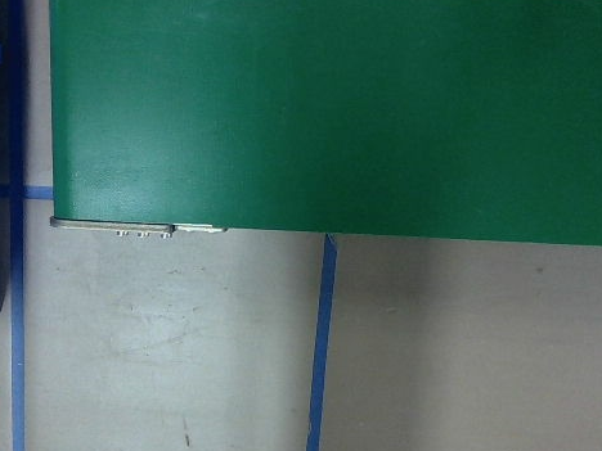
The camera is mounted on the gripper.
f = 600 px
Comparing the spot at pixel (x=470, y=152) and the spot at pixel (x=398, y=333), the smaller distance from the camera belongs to the spot at pixel (x=470, y=152).
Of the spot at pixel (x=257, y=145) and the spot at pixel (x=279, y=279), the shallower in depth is the spot at pixel (x=257, y=145).
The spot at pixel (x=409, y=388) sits 47.5 cm from the camera.
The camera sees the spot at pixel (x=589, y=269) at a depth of 46.7 cm.
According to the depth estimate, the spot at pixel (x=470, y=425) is 48.1 cm from the camera.
